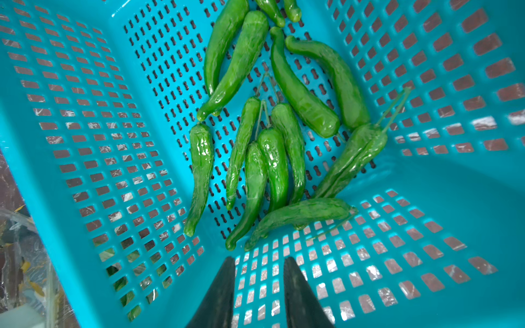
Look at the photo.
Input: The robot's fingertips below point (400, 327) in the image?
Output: no
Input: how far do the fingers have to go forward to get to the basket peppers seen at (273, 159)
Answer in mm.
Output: about 75 mm
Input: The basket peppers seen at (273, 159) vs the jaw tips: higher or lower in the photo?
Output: higher
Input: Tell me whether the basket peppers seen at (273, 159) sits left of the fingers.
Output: no
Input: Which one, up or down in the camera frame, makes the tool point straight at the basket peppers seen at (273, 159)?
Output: up
